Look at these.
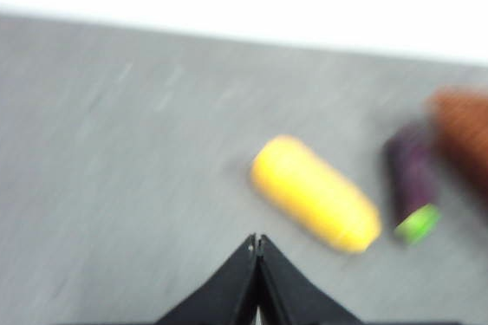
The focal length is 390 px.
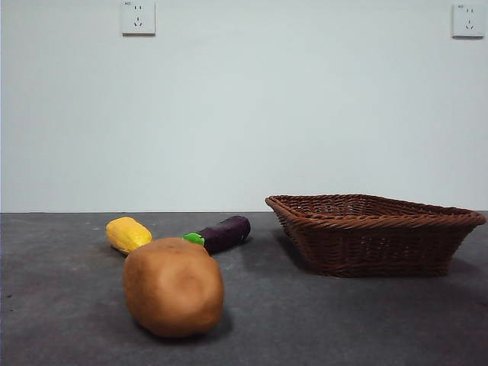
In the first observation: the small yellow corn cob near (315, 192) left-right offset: 0.051 m right
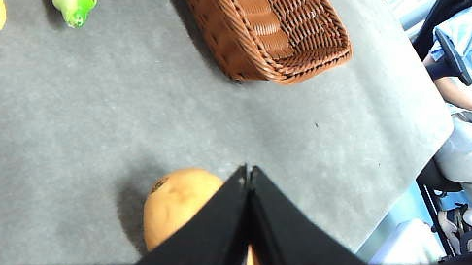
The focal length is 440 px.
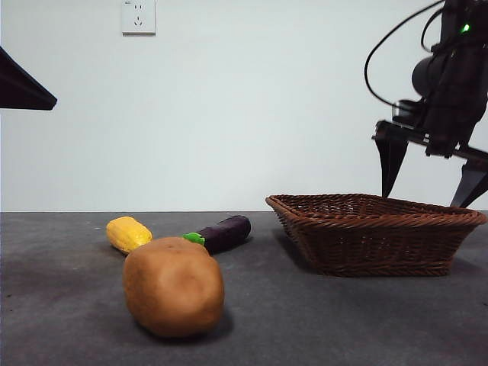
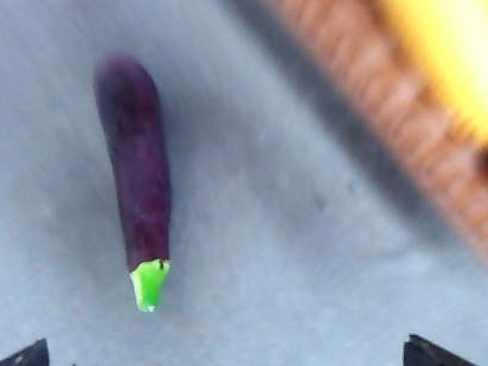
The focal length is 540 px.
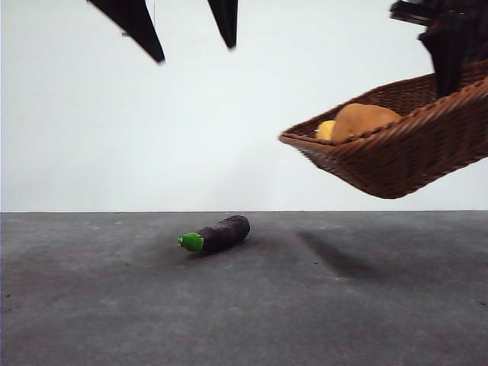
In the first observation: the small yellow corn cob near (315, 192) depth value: 0.342 m
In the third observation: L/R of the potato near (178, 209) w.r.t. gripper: left
